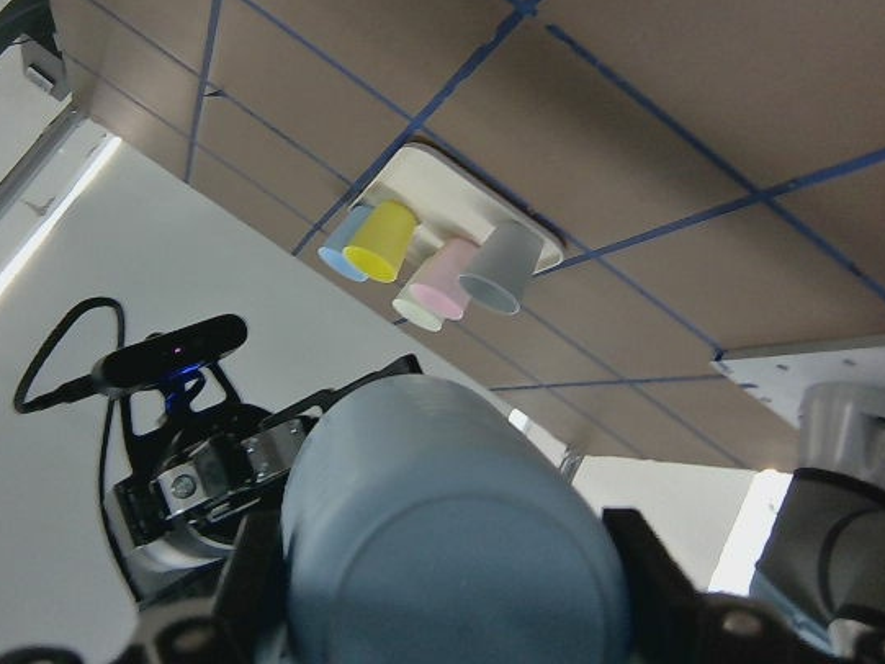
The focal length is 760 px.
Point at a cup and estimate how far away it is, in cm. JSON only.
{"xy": [496, 278], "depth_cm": 67.6}
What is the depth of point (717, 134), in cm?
46.4
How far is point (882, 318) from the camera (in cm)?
51.5
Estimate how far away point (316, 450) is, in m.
0.165
